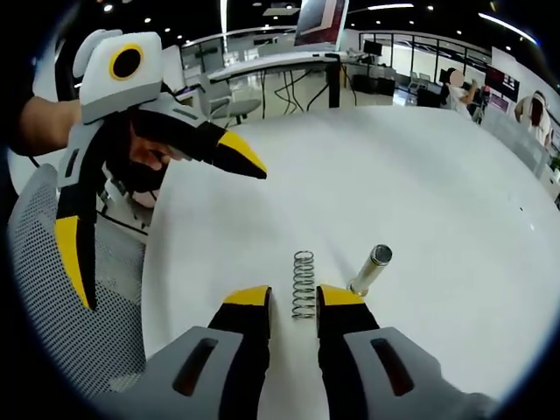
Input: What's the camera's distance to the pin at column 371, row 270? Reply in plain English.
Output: Somewhere near 8.9 cm.
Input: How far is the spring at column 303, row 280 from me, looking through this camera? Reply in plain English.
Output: 13.3 cm from the camera.
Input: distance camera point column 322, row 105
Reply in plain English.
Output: Estimated at 269.4 cm.
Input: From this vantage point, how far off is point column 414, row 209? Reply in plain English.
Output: Depth: 17.2 cm.
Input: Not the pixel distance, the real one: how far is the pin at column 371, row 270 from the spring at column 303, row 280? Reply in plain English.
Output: It comes to 6.0 cm.
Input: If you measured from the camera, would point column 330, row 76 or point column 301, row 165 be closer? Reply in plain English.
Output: Point column 301, row 165 is nearer the lens.
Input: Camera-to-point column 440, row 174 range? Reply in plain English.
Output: The depth is 21.4 cm.
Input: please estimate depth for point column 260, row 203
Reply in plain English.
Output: About 19.7 cm.
